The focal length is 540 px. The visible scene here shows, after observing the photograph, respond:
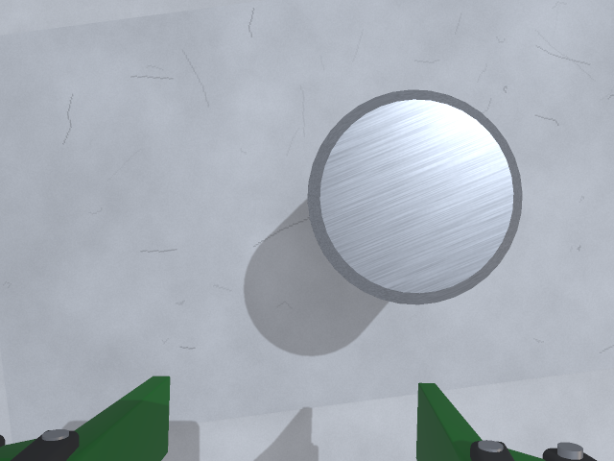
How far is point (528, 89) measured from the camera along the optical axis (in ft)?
0.912

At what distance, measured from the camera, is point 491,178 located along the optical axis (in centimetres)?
15.9

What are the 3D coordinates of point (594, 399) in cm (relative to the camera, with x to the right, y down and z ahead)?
(15.2, 8.9, 27.7)

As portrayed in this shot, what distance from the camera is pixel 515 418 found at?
0.280m

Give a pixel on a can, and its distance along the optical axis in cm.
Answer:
(414, 197), 16.1 cm

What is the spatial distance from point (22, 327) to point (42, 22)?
16.1 centimetres

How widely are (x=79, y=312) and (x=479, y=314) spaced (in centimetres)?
21.0

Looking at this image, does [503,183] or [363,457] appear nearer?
[503,183]

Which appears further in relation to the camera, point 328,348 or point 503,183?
point 328,348

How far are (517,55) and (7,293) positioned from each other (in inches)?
11.64

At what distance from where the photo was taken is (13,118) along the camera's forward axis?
0.966ft

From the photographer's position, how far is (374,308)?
282 millimetres

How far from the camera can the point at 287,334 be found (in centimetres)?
28.5

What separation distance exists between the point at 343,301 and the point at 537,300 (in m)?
0.102

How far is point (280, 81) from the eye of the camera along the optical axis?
0.938ft

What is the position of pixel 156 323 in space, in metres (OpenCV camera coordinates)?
(-0.078, 0.049, 0.289)

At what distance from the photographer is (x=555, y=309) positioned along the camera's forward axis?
0.277 m
